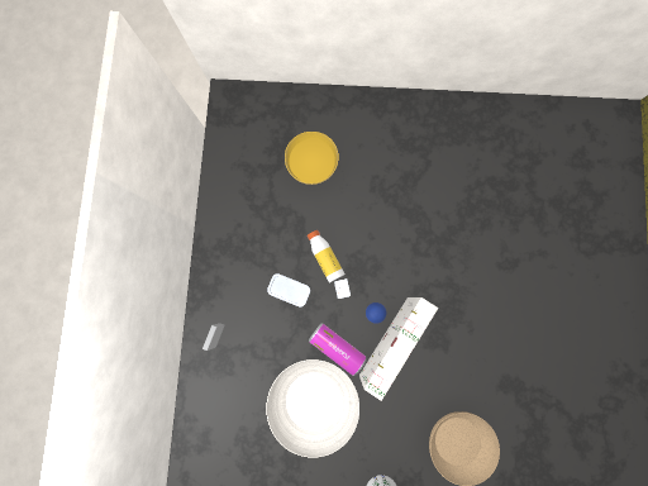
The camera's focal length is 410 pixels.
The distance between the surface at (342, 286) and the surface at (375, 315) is 11.6 cm.
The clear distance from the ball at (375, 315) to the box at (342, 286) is 4.9 cm.
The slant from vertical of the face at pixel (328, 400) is 90°.
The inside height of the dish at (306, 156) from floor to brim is 2.8 cm.
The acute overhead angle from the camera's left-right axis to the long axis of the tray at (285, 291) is 22°.
